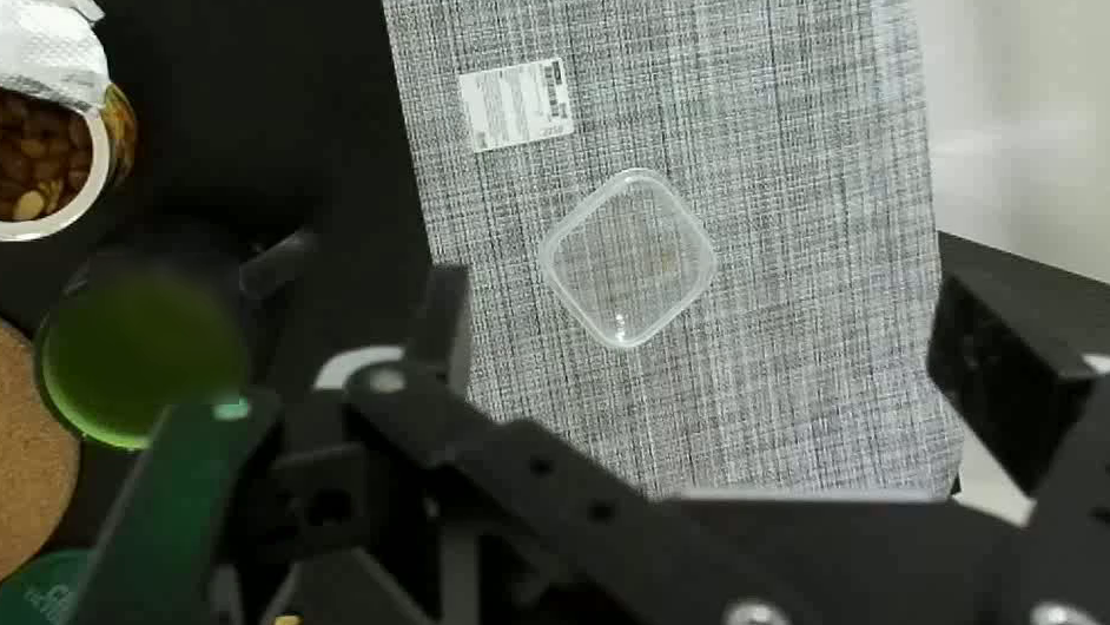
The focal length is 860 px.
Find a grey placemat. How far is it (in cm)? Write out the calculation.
Position in the image: (777, 77)
Edges: (431, 251), (930, 183)
Size in pixels = √((930 - 431)² + (251 - 183)²) = 504 px
Real size ≈ 33.6 cm
Depth = focal length × real size / size in pixels = 860 × 33.6 / 504 = 57.3 cm
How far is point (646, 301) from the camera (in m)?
0.545
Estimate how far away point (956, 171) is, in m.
0.679
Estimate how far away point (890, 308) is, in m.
0.591
